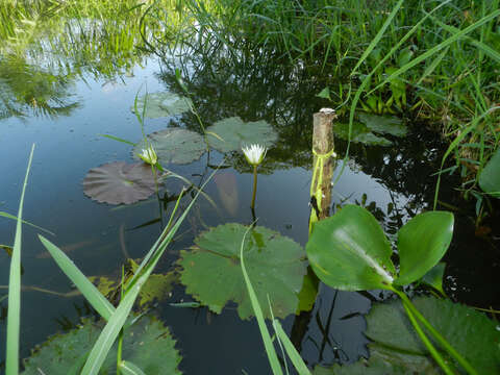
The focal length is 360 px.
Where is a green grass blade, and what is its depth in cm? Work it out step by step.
Location: (79, 280)
Edge pixels: (40, 235), (110, 316)
Apparent span = √((110 − 40)² + (316 − 235)²) = 107 px
Physical span ≈ 14.1 cm
Distance = focal length × physical span / apparent span = 360 × 14.1 / 107 = 47.4 cm
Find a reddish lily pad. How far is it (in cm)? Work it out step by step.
Location: (120, 182)
Edge pixels: (83, 184), (153, 180)
Apparent span = √((153 − 83)² + (184 − 180)²) = 70 px
Physical span ≈ 19.3 cm
Distance = focal length × physical span / apparent span = 360 × 19.3 / 70 = 99.3 cm
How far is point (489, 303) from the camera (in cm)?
70.9
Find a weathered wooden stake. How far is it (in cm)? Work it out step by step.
Location: (322, 163)
Edge pixels: (320, 219), (324, 108)
Apparent span = √((324 − 320)² + (219 − 108)²) = 111 px
Physical span ≈ 23.5 cm
Distance = focal length × physical span / apparent span = 360 × 23.5 / 111 = 76.2 cm
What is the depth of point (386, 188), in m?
1.020
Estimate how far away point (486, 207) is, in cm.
91.6
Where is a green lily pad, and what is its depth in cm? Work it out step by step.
Location: (260, 266)
Edge pixels: (178, 263), (303, 276)
Apparent span = √((303 − 178)² + (276 − 263)²) = 126 px
Physical span ≈ 26.4 cm
Distance = focal length × physical span / apparent span = 360 × 26.4 / 126 = 75.4 cm
